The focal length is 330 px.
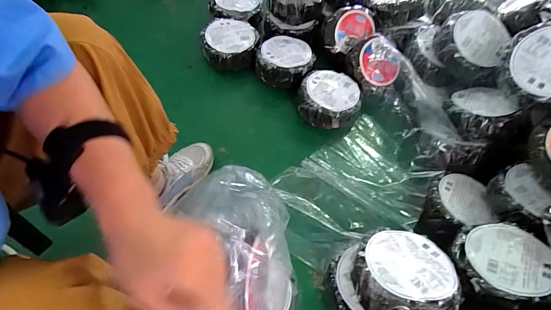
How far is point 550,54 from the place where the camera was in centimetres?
69.3

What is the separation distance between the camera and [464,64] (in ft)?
2.715

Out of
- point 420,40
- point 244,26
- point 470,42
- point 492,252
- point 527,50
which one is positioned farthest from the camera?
point 244,26

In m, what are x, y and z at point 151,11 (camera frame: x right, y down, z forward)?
(-0.446, -0.518, 1.180)

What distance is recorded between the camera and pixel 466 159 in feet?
2.623

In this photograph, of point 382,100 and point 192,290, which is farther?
point 382,100

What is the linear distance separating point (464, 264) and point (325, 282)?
11.02 inches

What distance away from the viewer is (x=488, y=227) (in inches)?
26.68

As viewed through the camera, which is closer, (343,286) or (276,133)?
(343,286)

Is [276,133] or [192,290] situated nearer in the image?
[192,290]

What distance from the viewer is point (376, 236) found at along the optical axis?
24.40 inches

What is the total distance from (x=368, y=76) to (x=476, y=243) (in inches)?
20.40

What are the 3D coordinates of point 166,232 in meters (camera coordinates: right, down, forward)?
(-0.088, 0.063, 0.265)

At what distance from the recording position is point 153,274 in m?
0.246

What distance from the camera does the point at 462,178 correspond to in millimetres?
799

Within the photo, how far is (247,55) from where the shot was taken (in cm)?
100.6

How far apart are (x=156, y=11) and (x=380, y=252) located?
3.579ft

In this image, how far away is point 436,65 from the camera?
0.906m

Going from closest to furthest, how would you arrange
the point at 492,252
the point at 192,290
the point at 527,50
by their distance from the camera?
the point at 192,290 < the point at 492,252 < the point at 527,50

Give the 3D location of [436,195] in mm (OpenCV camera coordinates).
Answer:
(379, 96, 772)

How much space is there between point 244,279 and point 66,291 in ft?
0.484

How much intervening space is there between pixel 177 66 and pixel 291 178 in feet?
1.786

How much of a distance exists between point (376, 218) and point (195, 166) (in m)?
0.458
